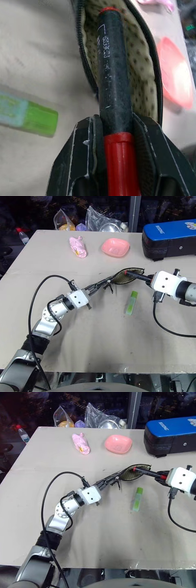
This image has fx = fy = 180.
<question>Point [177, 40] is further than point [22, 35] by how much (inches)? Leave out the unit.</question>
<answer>13.0</answer>
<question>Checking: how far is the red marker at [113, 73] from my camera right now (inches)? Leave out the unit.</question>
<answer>4.1</answer>
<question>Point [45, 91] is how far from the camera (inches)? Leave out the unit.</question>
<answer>7.5</answer>
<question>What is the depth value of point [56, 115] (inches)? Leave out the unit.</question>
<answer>7.5</answer>
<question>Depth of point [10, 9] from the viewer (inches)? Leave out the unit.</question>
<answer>7.2</answer>
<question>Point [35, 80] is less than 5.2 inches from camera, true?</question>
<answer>no</answer>
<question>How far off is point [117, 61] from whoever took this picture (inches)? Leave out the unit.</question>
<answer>4.3</answer>
